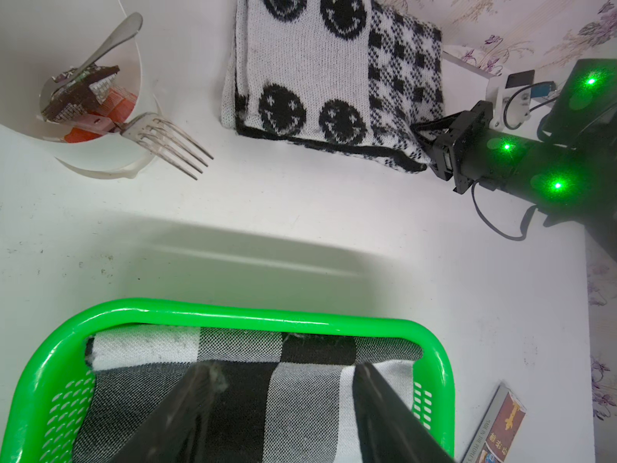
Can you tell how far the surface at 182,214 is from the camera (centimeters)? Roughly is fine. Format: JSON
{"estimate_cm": 29}
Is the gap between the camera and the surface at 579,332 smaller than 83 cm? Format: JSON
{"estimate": true}
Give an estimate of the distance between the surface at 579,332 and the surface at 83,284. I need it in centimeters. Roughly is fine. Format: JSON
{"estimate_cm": 78}
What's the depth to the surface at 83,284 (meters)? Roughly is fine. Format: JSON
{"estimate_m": 0.25}
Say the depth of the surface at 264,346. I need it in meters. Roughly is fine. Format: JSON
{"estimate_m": 0.23}
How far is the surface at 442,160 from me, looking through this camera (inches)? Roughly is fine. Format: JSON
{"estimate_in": 13}
